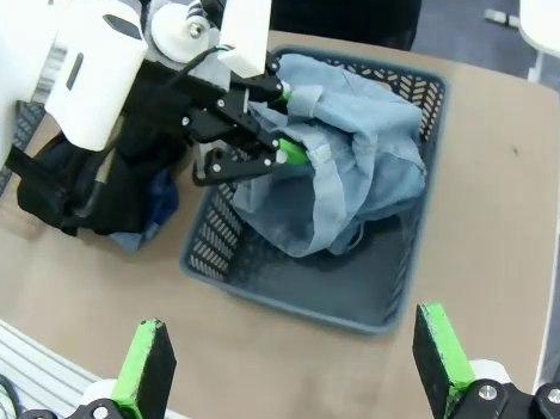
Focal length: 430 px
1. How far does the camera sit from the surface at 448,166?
55.1 centimetres
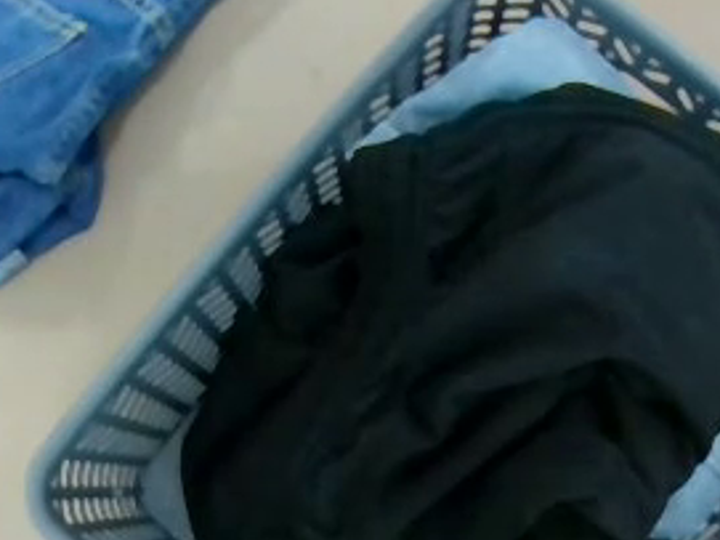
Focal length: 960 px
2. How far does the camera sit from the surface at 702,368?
29.3 centimetres
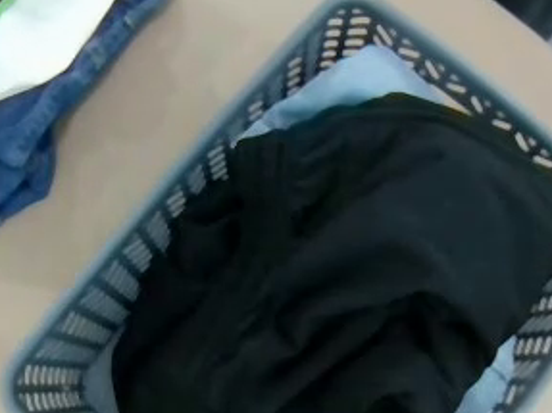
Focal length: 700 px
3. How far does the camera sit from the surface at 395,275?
29.0 centimetres
